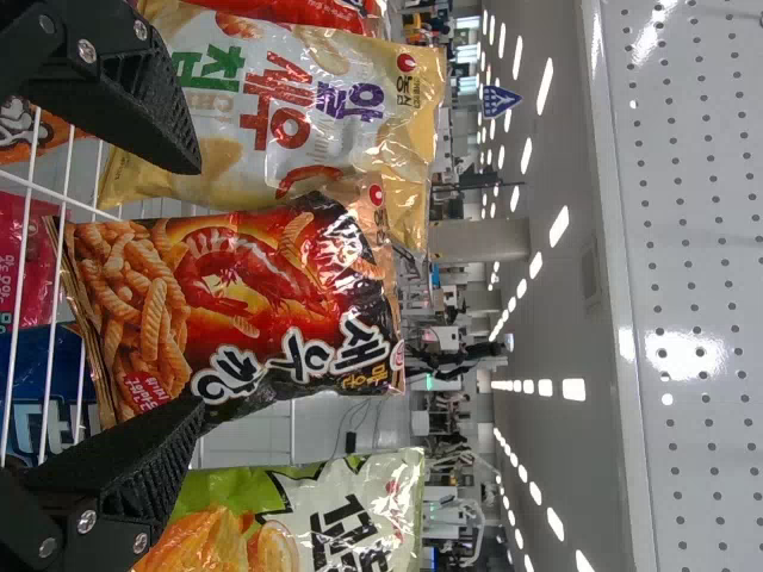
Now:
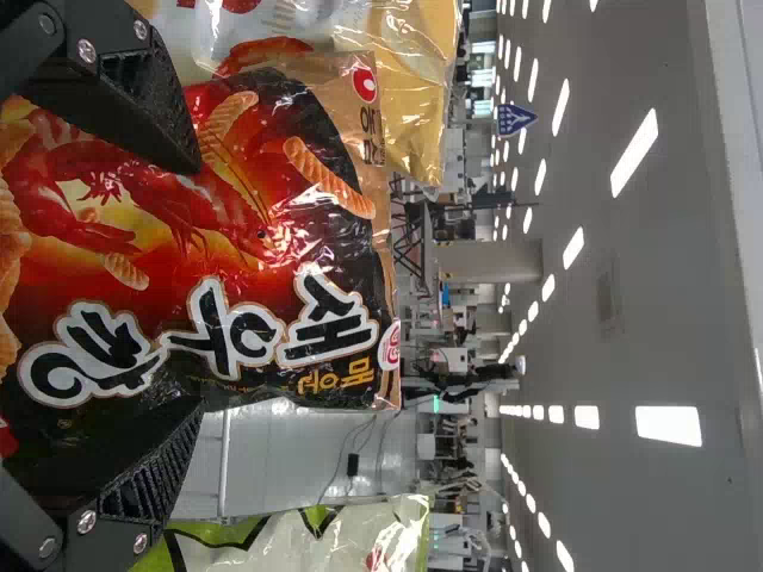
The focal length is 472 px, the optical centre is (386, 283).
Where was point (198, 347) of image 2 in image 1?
[286, 366]
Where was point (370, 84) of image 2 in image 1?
[379, 194]
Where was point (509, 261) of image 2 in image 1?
[497, 240]
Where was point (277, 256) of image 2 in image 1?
[329, 311]
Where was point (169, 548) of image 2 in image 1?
[272, 480]
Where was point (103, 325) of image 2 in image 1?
[236, 358]
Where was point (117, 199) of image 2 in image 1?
[234, 282]
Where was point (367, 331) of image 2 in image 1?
[383, 349]
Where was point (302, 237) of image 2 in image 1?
[342, 298]
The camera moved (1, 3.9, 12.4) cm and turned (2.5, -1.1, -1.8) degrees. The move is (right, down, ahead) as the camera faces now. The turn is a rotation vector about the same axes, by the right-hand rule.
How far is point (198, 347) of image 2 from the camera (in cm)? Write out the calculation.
Match in image 1: (286, 366)
Lens distortion: small
Without the rotation = (286, 366) rotated by (-2.5, 1.1, 1.8) degrees = (292, 384)
Disparity in x = 292 - 198 = 94 px
Pixels from centre = 292 - 386 = -94 px
Depth = (focal length · move right - pixels from centre · move ahead) / disparity = (472 · 1 - (-94) · 12.4) / 94 = (472 - (-1165.6)) / 94 = 1637.6 / 94 = 17.4 cm
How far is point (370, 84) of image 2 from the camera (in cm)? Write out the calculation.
Match in image 1: (379, 194)
Lens distortion: small
Without the rotation = (379, 194) rotated by (-2.5, 1.1, 1.8) degrees = (391, 215)
Disparity in y = 215 - 84 = 131 px
Pixels from centre = 215 - 283 = -68 px
Depth = (focal length · move down - pixels from centre · move ahead) / disparity = (472 · 3.9 - (-68) · 12.4) / 131 = (1840.8 - (-843.2)) / 131 = 2684 / 131 = 20.5 cm
